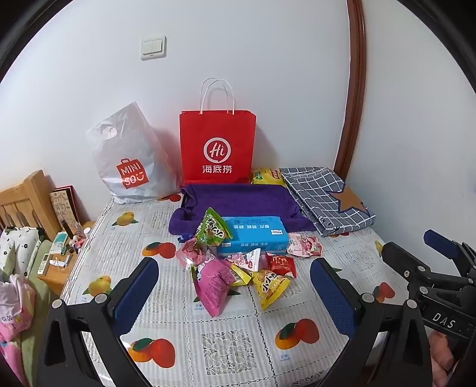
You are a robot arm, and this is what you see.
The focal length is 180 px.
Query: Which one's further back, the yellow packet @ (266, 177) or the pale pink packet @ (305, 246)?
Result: Looks like the yellow packet.
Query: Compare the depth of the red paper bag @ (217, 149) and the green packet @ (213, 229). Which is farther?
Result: The farther one is the red paper bag.
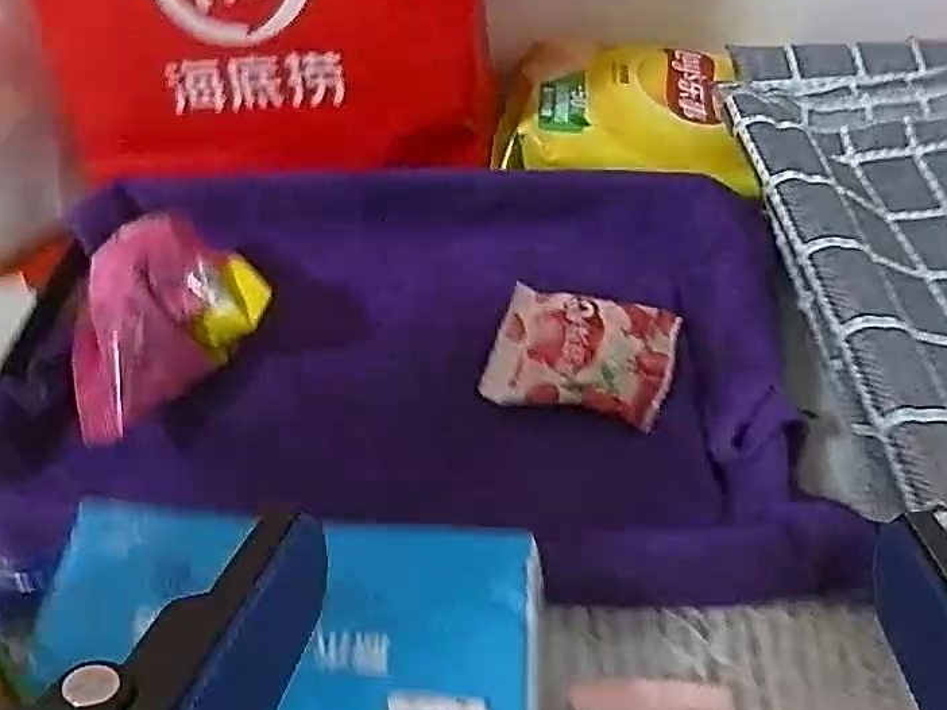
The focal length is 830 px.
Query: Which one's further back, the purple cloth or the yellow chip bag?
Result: Looks like the yellow chip bag.
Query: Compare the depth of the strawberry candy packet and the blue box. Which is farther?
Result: The farther one is the strawberry candy packet.
